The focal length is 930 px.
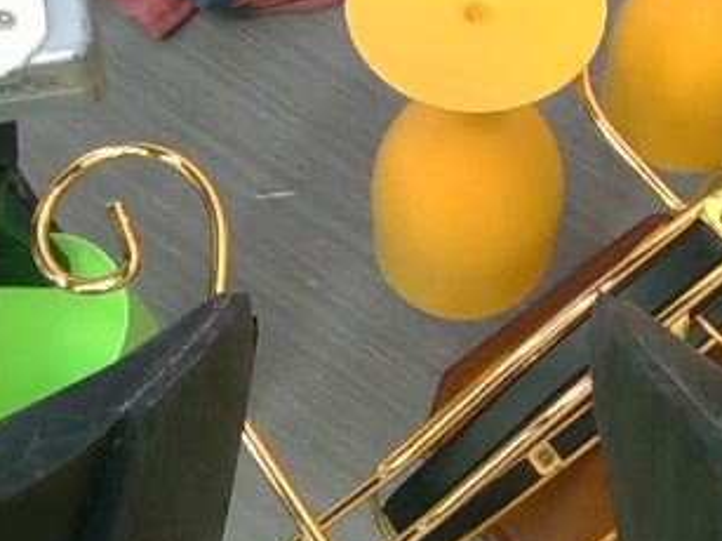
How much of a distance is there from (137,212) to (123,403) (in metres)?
0.478

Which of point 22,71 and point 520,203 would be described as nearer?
point 22,71

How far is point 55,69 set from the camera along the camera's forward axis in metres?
0.250

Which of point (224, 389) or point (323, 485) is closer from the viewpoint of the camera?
point (224, 389)

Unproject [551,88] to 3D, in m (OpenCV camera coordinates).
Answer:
(0.052, -0.050, 0.248)

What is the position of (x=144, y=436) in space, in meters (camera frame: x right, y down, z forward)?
(-0.022, 0.017, 0.100)

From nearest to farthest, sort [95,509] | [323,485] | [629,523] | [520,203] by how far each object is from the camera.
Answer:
[95,509], [629,523], [520,203], [323,485]

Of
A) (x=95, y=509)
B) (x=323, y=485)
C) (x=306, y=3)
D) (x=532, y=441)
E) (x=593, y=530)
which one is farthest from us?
(x=306, y=3)

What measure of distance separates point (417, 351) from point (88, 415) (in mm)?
418

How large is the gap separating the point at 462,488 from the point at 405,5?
13.6 cm

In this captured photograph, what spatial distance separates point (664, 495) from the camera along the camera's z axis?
103 mm

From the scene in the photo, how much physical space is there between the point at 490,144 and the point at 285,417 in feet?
0.798

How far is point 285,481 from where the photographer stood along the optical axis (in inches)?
8.76

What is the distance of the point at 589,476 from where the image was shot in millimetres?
457

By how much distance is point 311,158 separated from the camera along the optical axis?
1.834 ft

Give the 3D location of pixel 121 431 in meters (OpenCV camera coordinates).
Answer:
(-0.024, 0.016, 0.095)

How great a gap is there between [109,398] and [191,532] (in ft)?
0.086

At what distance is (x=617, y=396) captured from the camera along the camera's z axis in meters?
0.128

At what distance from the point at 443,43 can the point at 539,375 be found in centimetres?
10.1

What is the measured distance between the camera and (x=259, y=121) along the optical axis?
0.573 m

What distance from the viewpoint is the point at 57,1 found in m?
0.247

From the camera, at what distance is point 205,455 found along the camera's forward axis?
0.411 ft
